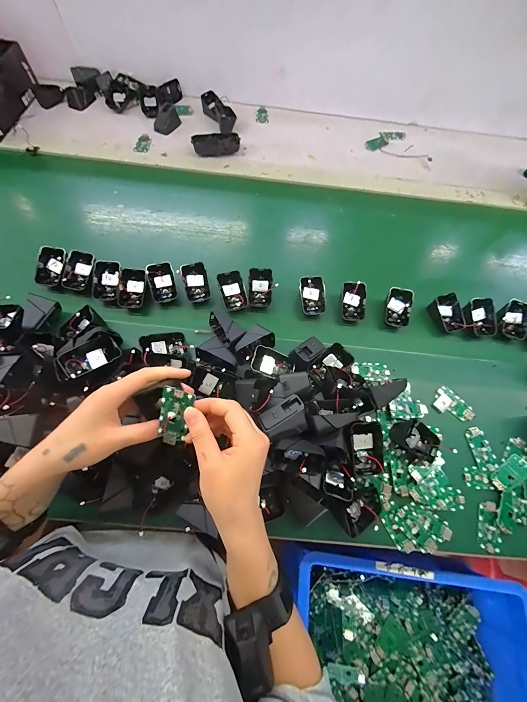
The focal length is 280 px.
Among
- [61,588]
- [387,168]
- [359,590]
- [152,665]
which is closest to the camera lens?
[152,665]

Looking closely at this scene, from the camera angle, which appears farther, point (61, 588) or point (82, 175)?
point (82, 175)

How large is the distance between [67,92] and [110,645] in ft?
3.526

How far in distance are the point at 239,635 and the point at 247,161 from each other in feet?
2.704

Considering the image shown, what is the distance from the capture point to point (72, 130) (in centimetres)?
69.3

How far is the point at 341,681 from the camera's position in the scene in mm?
494

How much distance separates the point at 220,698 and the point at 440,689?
0.583 metres

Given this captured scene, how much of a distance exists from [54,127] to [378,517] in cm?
108.2

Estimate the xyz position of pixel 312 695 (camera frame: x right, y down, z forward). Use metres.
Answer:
(0.045, 0.313, 0.258)

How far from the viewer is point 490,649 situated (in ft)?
1.702

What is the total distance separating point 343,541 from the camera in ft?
1.288

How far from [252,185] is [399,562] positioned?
2.642 feet

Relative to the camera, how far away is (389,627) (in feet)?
1.733

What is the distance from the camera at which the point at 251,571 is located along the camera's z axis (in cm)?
26.8

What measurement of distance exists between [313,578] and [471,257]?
754 millimetres

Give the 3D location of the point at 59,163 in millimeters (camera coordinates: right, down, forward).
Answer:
(-462, -425, 641)

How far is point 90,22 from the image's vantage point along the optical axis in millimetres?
670

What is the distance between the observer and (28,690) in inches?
6.14

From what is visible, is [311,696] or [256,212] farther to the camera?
[256,212]

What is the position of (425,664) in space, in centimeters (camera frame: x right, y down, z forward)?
(28.7, 55.8, 50.3)

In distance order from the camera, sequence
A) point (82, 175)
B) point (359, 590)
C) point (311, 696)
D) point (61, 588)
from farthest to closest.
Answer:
1. point (82, 175)
2. point (359, 590)
3. point (311, 696)
4. point (61, 588)

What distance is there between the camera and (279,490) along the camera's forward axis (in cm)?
39.7

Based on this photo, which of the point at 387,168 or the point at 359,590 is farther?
the point at 387,168
